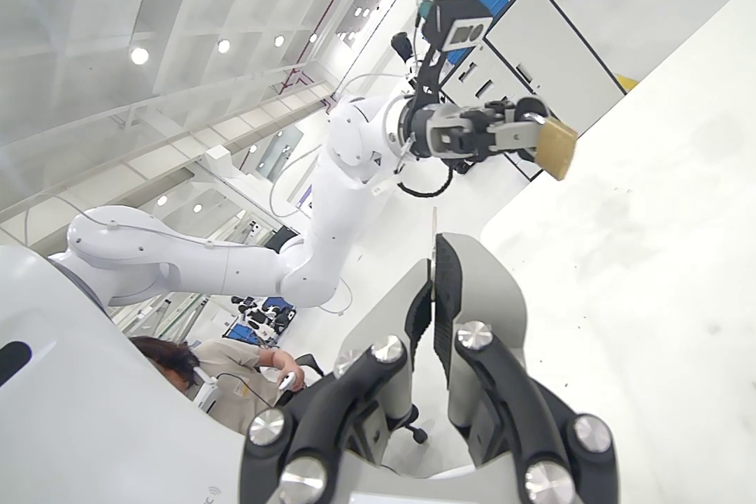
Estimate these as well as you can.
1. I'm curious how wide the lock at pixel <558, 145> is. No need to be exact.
3 cm wide.
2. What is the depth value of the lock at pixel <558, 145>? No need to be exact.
27 cm from the camera.
